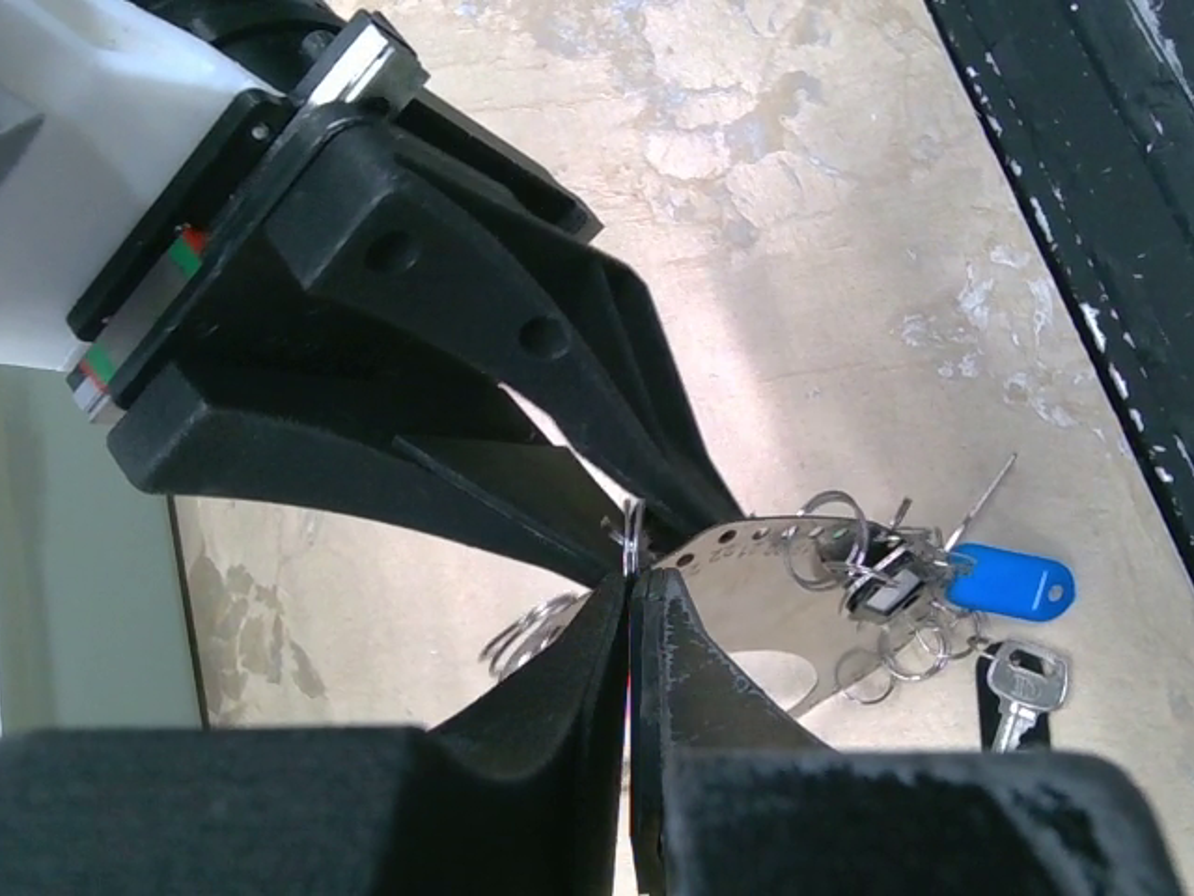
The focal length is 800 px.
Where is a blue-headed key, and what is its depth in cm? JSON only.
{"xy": [1019, 587], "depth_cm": 25.9}
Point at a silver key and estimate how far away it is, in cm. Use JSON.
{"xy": [1028, 691], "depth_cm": 27.1}
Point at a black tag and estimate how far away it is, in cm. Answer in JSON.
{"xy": [985, 717], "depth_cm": 27.4}
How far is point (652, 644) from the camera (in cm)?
11.0
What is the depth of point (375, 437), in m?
0.14
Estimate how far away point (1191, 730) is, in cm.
25.2
